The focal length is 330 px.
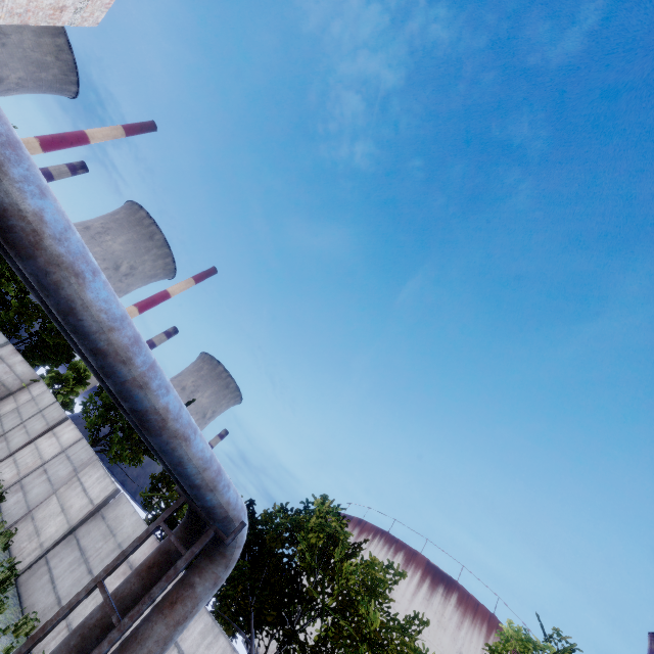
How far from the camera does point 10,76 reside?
69.1 m

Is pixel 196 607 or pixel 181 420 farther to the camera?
pixel 196 607

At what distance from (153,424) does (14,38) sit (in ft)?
345

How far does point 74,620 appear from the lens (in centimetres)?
966

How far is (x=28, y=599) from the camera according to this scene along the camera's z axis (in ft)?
34.6

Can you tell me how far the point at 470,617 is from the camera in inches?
2251

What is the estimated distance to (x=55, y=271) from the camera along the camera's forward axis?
3.11 meters

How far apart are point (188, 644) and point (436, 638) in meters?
67.3

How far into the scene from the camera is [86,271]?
10.8ft

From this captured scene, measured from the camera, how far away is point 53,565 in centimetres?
1134

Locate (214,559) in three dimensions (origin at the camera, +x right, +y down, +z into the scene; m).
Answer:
(-1.83, 3.76, 5.29)

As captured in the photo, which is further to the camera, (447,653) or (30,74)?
(30,74)

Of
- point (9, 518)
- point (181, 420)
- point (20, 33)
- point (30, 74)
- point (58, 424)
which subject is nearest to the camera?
point (181, 420)

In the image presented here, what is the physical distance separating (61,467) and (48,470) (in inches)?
27.0

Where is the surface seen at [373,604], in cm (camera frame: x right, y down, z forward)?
(143, 854, 1007)

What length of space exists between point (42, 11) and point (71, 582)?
18.8m

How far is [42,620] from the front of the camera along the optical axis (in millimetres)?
9875

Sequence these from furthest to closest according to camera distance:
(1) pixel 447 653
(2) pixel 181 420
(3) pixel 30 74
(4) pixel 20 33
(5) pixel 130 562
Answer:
(3) pixel 30 74 → (4) pixel 20 33 → (1) pixel 447 653 → (5) pixel 130 562 → (2) pixel 181 420

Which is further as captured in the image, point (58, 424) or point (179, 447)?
point (58, 424)

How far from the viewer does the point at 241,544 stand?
5484 mm

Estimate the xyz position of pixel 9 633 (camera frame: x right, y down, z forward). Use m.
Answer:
(-8.84, 8.53, 9.11)

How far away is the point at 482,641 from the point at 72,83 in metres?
142

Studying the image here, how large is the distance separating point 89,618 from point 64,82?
11041 centimetres
